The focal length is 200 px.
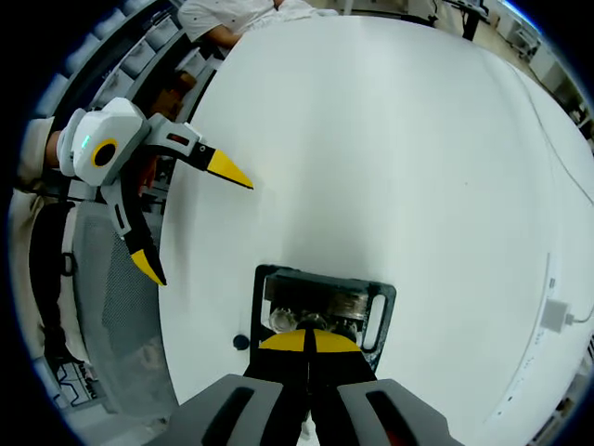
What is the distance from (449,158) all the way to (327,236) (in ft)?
0.528

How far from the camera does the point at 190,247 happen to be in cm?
22.4

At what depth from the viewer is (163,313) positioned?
23.4cm

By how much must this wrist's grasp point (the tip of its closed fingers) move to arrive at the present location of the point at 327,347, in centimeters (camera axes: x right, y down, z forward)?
(0.6, -0.7, -3.9)

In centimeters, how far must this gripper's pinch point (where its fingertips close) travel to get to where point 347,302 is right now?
3.0

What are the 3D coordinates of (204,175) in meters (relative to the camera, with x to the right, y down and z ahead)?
(-0.137, -0.081, 0.227)

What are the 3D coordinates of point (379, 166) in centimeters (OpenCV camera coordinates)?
(7.1, -6.9, 17.8)

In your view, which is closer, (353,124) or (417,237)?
(417,237)

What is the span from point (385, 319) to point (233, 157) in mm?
246

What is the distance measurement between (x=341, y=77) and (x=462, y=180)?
0.643 feet

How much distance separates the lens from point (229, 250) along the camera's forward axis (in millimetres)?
208

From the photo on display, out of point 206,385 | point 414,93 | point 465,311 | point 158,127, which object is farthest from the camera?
point 206,385

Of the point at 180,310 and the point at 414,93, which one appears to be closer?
the point at 414,93

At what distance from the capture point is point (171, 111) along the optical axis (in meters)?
1.001

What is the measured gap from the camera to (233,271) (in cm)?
20.6

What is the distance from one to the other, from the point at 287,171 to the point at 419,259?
160 millimetres

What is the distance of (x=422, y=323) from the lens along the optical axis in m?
0.156

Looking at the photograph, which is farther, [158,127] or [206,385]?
[206,385]

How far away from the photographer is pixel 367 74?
0.186 meters

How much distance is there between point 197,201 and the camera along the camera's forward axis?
0.744 feet

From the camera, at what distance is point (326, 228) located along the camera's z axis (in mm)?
186

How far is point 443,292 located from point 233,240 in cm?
22.7

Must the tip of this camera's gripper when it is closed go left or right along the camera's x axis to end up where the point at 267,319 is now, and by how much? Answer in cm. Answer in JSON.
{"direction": "left", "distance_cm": 4.6}

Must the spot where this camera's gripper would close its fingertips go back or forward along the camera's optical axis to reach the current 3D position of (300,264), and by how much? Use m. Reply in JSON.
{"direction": "forward", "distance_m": 0.063}

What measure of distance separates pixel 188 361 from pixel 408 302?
314 mm

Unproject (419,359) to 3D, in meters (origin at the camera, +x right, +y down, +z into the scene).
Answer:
(0.117, 0.129, 0.152)

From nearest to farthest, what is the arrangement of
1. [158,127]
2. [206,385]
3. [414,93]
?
1. [158,127]
2. [414,93]
3. [206,385]
